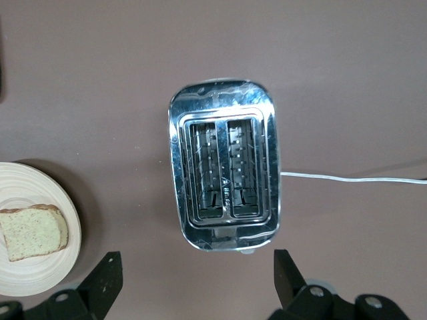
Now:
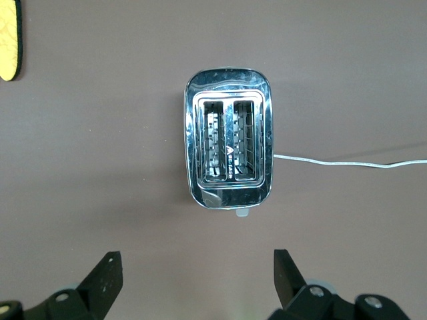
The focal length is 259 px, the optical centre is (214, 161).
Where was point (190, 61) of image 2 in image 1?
[183, 69]
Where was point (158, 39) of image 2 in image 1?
[145, 47]
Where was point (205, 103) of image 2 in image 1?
[192, 125]
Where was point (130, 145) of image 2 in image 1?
[121, 168]
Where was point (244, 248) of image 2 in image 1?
[255, 279]
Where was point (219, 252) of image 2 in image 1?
[227, 283]
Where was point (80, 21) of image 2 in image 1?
[59, 33]
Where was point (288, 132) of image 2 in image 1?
[302, 145]
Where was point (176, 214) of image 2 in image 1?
[176, 242]
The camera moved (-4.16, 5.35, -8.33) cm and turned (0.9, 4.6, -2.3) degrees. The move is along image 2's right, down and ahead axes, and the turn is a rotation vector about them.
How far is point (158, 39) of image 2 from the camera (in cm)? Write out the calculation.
Match in image 1: (145, 47)
Lens distortion: small
With the camera's turn undone = (145, 47) rotated by (-0.9, -4.6, 2.3) degrees = (127, 46)
Shift in x = 127 - 158 = -31 px
Pixels from centre = 127 - 214 = -87 px
Depth = (focal length × move right - pixels from centre × move ahead) / shift = (259 × (-4.16) - (-87) × (-8.33)) / (-31) = (-1077.44 - 724.71) / (-31) = -1802.15 / (-31) = 58.1 cm
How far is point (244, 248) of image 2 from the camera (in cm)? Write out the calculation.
Match in image 1: (255, 279)
Lens distortion: small
With the camera's turn undone = (255, 279) rotated by (-0.9, -4.6, 2.3) degrees = (229, 284)
Shift in y = 284 - 248 = 36 px
Pixels from centre = 284 - 161 = 123 px
Depth = (focal length × move down - pixels from centre × move ahead) / shift = (259 × 5.35 - 123 × (-8.33)) / 36 = (1385.65 - (-1024.59)) / 36 = 2410.24 / 36 = 67.0 cm
